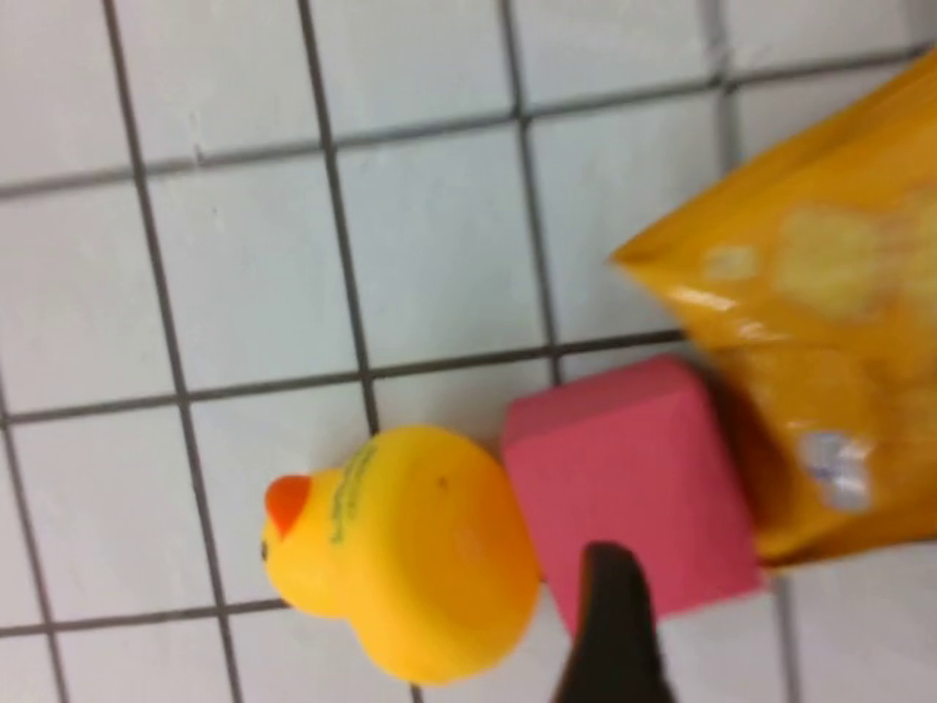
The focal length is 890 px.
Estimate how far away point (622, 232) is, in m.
0.181
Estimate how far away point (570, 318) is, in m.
0.183
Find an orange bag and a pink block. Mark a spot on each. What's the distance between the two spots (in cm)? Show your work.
Orange bag: pixel (820, 292), depth: about 15.6 cm
Pink block: pixel (628, 482), depth: about 15.5 cm
Offset across the image: about 4.7 cm
Depth offset = 15.6 - 15.5 = 0.1 cm
Straight-line distance = sqrt(offset across the image^2 + depth offset^2) = sqrt(4.7^2 + 0.1^2) = 4.7 cm
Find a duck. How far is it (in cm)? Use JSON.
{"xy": [410, 551], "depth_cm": 15.2}
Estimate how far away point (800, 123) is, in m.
0.177
